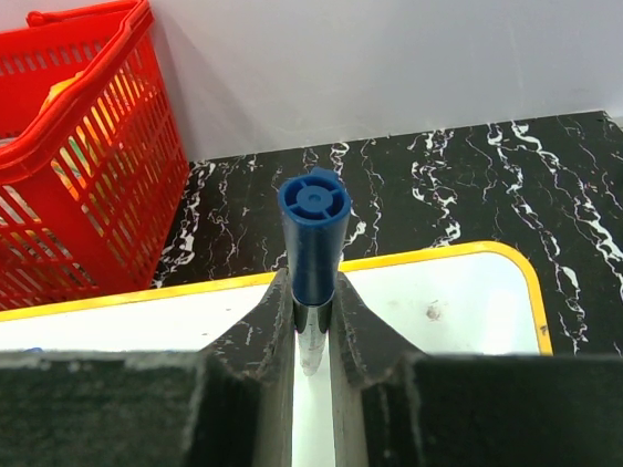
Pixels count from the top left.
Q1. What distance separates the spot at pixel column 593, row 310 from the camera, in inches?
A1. 15.5 in

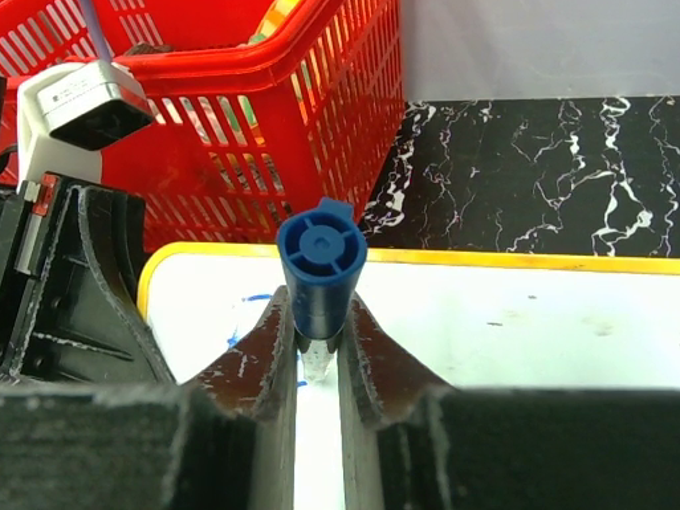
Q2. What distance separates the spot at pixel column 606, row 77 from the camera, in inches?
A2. 21.4 in

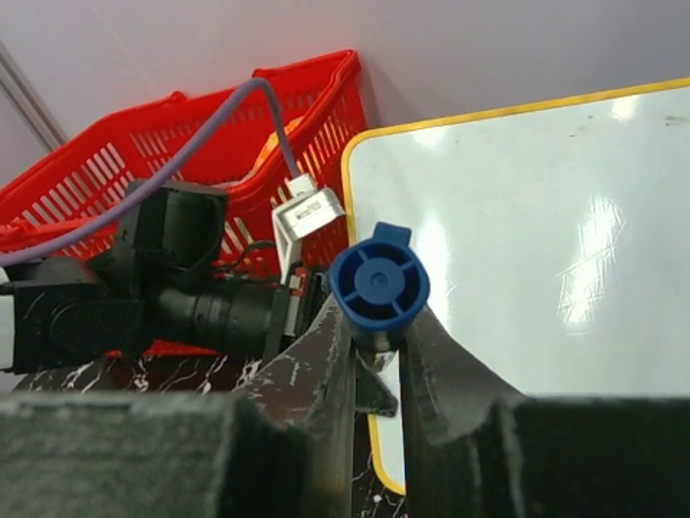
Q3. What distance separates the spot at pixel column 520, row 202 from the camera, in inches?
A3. 15.7 in

